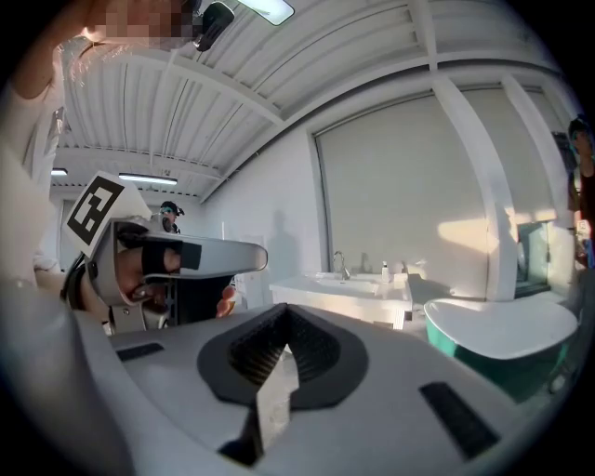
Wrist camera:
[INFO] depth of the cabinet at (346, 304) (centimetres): 69.9
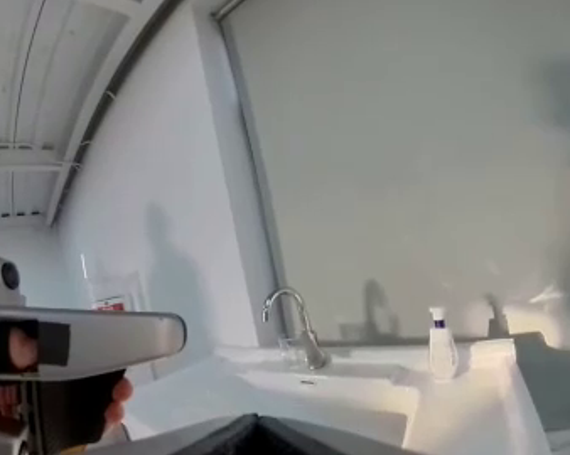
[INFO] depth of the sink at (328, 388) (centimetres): 54.4
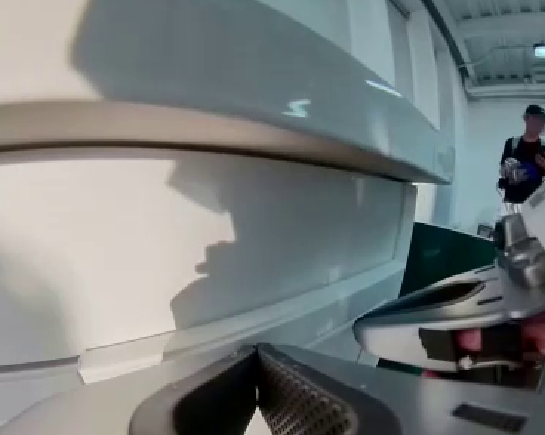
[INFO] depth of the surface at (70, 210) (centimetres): 7.6
